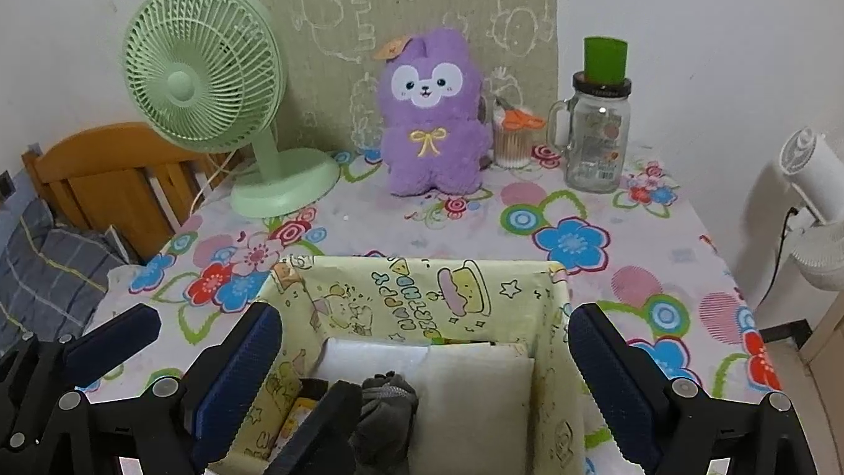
**Question:** would the purple plush at x=435, y=139 be more than 7.7 inches across
**Answer:** No.

**Question:** Could you check which is nearer to the camera, the green fan at x=204, y=75 or the purple plush at x=435, y=139?
**Answer:** The green fan.

**Question:** Compute the depth of the green lid at x=604, y=53 in camera coordinates. Roughly is fine.
**Answer:** 14 inches.

